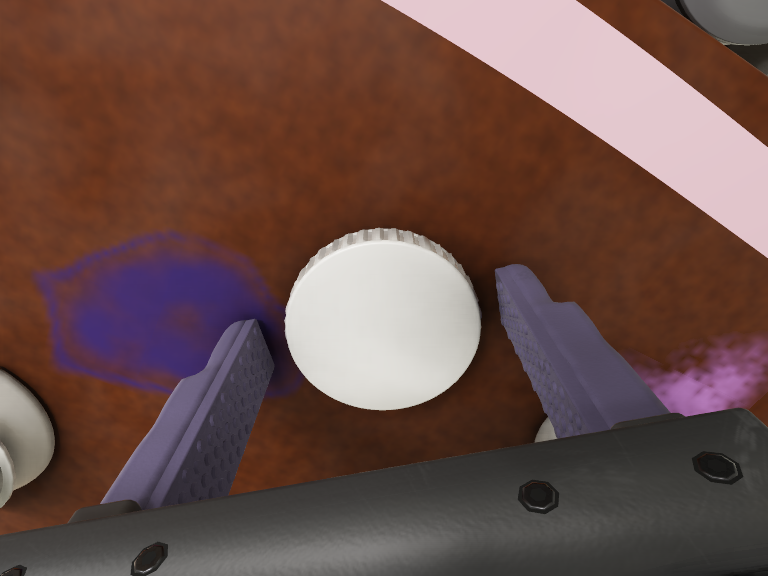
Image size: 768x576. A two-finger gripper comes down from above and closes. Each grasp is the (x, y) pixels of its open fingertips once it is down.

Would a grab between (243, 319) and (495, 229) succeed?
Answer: No

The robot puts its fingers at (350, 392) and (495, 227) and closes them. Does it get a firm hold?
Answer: No

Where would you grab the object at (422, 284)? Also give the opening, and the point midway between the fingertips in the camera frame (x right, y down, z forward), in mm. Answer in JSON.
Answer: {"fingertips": [[300, 210], [472, 389]], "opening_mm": 88, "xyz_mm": [4, 7, 151]}

